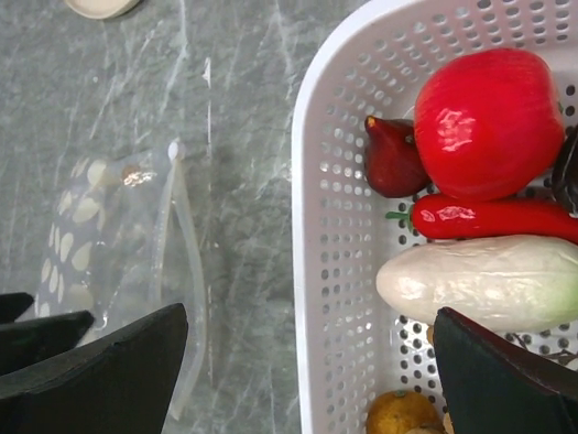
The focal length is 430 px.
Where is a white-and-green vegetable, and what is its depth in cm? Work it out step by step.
Location: (515, 283)
Edges: (521, 235), (521, 332)
Span in the image = 332 − 235 = 97 px
Physical span ≈ 5.5 cm
Depth = focal length × physical span ÷ span in the image = 430 × 5.5 ÷ 97 = 24.4 cm
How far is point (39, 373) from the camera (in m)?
0.09
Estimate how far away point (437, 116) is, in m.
0.23
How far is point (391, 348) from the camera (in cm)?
33.4
